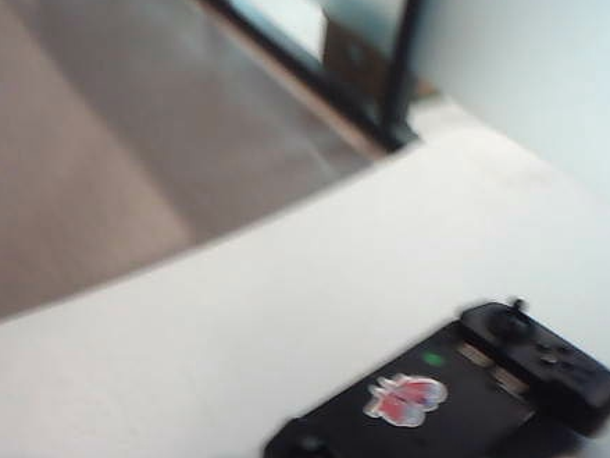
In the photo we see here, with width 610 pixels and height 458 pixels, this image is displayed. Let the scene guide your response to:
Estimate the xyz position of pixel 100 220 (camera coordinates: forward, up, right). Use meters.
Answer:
(1.553, 0.020, -0.504)

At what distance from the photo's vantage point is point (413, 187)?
1.896ft

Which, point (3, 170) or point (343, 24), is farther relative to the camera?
point (343, 24)

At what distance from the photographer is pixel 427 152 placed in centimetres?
62.2

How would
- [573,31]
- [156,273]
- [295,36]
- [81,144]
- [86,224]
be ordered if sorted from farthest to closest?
[295,36]
[81,144]
[86,224]
[573,31]
[156,273]

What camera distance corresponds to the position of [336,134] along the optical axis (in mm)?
1965

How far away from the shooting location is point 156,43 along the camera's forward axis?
225.3 centimetres

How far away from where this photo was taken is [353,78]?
202.6 cm

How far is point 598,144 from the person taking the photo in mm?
1310

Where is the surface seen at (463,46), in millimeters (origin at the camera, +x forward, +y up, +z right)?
(1541, 437, 380)

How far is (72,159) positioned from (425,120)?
3.298 feet

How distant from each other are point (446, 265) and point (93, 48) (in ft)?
6.472

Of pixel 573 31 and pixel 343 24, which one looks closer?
pixel 573 31

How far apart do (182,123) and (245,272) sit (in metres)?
1.515

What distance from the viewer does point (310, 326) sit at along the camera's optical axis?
44.0 centimetres

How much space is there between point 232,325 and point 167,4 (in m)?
2.303

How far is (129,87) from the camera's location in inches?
79.55

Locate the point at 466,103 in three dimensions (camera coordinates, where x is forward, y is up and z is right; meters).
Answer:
(1.585, 0.310, 0.400)

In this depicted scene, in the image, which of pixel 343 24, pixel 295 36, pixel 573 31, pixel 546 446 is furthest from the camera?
pixel 295 36

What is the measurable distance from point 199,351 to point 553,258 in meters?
0.303

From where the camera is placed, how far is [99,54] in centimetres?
214.5

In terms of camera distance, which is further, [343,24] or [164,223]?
[343,24]

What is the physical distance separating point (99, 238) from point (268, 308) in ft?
3.797
